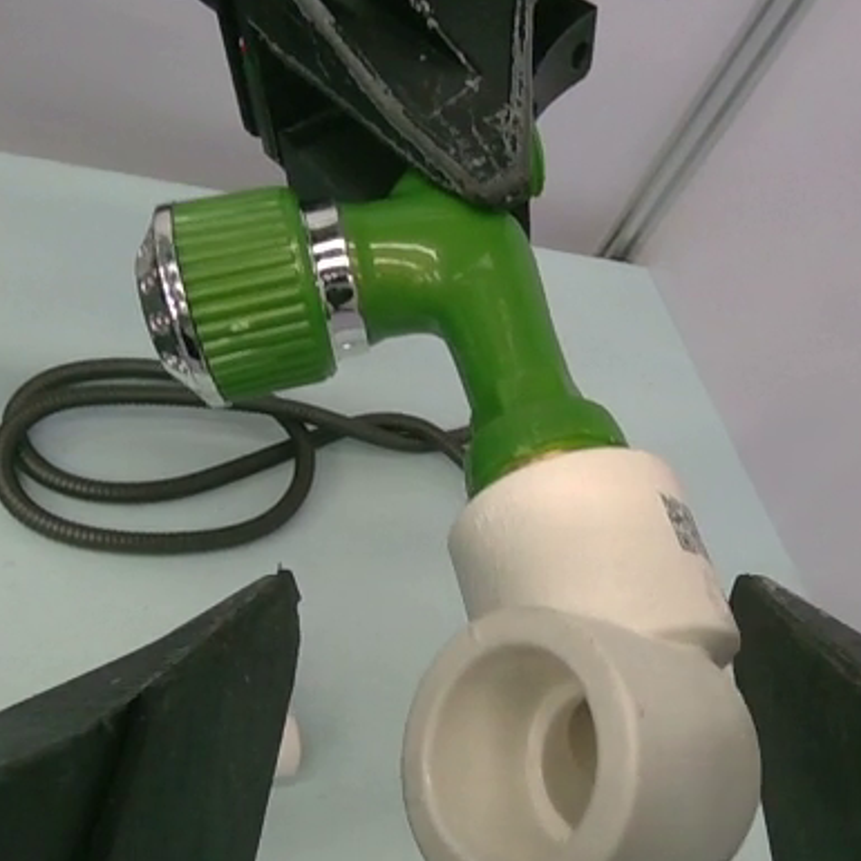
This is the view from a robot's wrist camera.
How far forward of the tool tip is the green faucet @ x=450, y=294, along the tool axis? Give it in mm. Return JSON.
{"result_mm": 46}

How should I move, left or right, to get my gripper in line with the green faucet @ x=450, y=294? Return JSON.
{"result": "left"}

